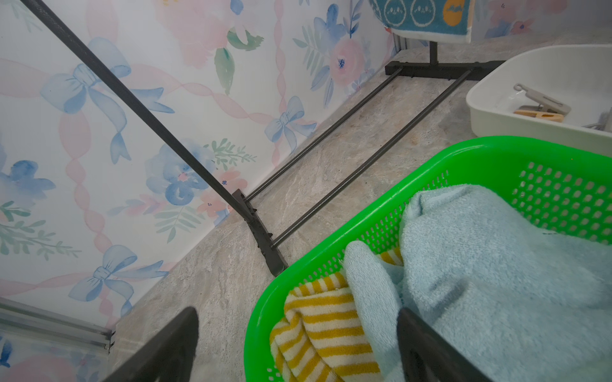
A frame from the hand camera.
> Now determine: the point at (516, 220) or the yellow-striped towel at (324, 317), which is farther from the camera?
The yellow-striped towel at (324, 317).
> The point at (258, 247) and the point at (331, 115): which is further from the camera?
The point at (331, 115).
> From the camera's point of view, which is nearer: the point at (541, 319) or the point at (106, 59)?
The point at (541, 319).
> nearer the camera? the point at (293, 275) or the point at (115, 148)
The point at (293, 275).
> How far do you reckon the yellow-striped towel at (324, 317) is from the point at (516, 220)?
Around 0.195 m.
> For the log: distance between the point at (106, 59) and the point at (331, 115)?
Around 0.537 m.
